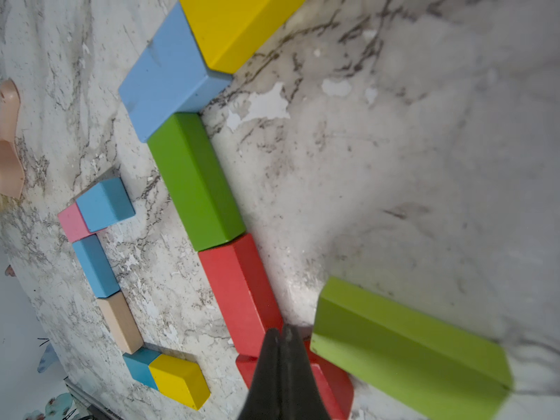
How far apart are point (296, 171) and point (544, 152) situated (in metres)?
0.072

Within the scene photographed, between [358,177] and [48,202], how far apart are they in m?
0.363

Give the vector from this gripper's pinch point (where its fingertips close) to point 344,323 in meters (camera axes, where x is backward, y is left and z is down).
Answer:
(0.005, -0.026, -0.010)

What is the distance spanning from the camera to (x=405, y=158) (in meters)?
0.078

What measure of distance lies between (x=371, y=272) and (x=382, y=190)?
0.032 m

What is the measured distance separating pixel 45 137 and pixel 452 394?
341 mm

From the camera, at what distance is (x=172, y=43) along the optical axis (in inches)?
3.69

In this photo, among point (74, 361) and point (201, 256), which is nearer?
point (201, 256)

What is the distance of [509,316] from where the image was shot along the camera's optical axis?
0.076 meters

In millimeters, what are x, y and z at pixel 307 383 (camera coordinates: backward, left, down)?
(-67, -8, 46)

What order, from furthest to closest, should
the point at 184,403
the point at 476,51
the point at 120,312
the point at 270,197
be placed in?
the point at 120,312 → the point at 184,403 → the point at 270,197 → the point at 476,51

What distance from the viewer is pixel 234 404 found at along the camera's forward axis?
0.187 metres

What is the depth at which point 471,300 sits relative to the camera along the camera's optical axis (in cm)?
8.0

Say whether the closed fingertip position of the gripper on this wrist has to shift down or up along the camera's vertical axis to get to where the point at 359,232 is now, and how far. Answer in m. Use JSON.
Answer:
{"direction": "up", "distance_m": 0.042}

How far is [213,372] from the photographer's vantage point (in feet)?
0.621

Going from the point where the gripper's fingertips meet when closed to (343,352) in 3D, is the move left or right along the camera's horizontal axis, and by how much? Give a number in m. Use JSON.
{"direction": "right", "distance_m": 0.026}

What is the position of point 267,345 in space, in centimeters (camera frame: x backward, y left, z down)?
(-8.3, 0.4, 4.4)

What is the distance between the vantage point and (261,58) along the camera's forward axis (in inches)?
3.63

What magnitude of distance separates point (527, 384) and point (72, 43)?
0.928ft

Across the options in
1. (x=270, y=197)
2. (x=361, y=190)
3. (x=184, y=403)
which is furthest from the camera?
(x=184, y=403)

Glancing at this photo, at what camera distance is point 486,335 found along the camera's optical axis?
0.266 ft

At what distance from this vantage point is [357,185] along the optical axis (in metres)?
0.088

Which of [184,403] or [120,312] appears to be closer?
[184,403]

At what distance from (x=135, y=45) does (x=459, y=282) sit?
181 millimetres

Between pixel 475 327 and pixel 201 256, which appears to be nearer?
pixel 475 327

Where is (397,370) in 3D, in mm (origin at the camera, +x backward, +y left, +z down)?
(-83, -41, 52)

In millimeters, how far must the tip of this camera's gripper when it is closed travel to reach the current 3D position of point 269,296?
29
